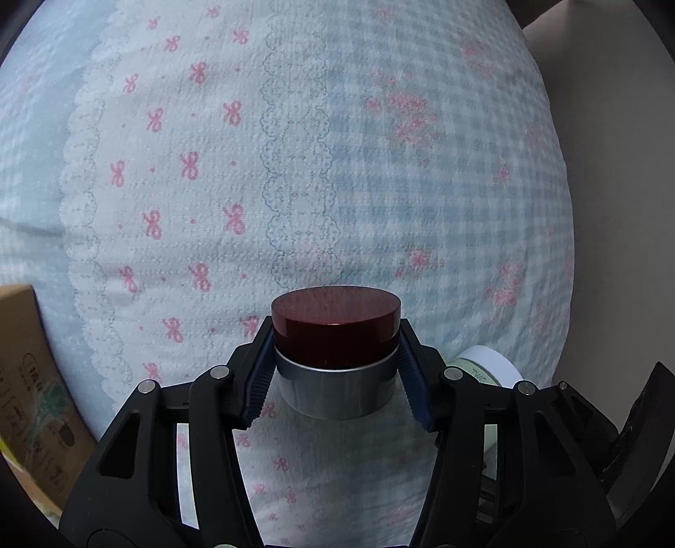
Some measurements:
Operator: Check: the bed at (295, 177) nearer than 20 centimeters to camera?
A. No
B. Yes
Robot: B. Yes
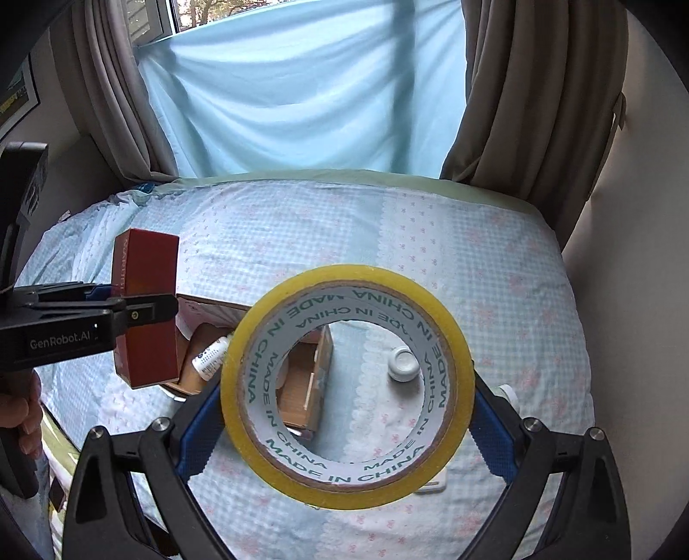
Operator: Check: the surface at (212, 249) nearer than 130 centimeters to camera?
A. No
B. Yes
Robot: B. Yes
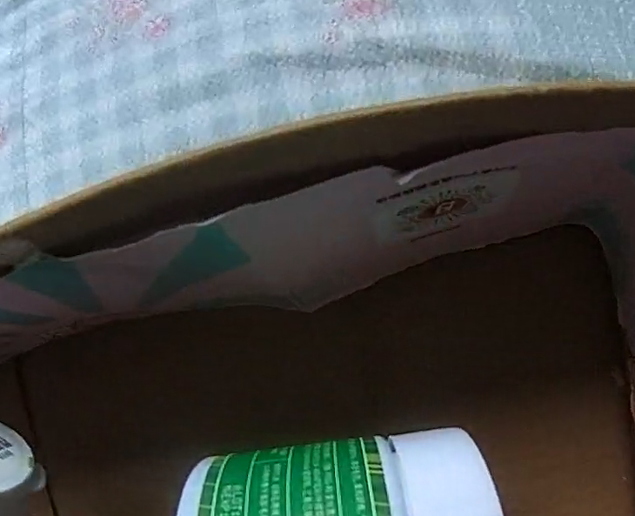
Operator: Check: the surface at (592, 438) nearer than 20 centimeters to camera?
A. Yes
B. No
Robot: A. Yes
